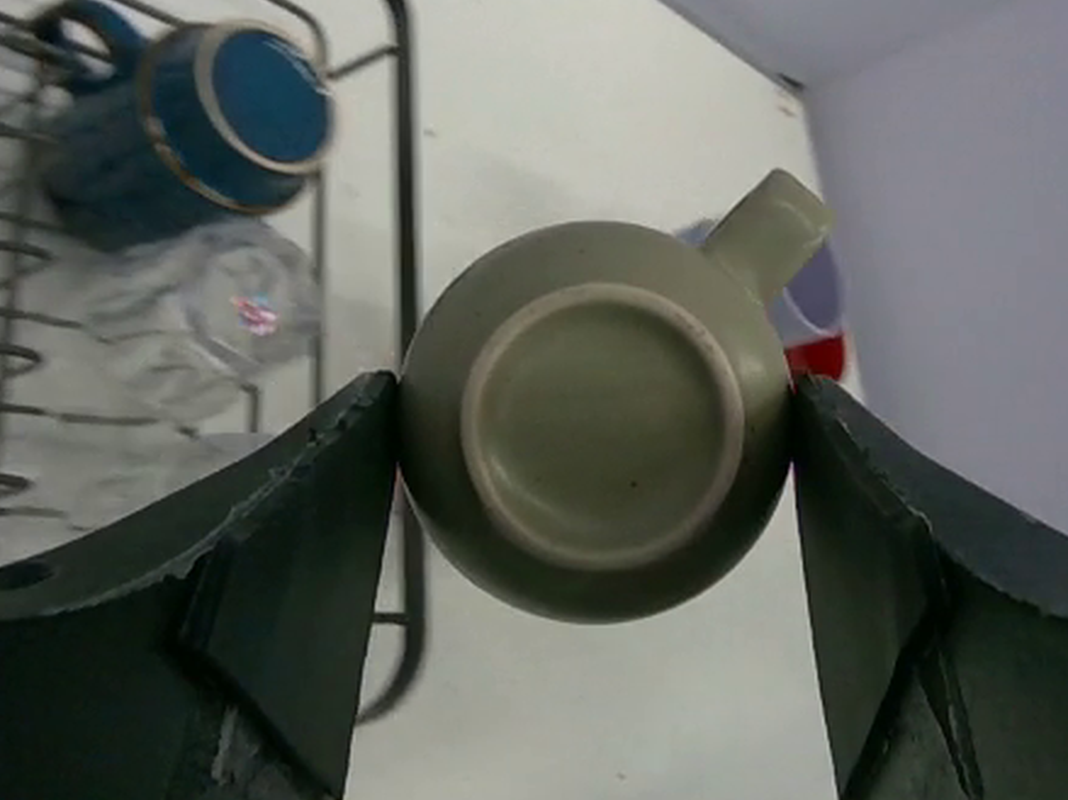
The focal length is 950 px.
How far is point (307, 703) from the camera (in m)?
0.10
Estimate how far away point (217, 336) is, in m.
0.27
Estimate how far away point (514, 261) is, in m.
0.14
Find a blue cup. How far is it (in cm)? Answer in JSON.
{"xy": [198, 122], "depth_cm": 27.3}
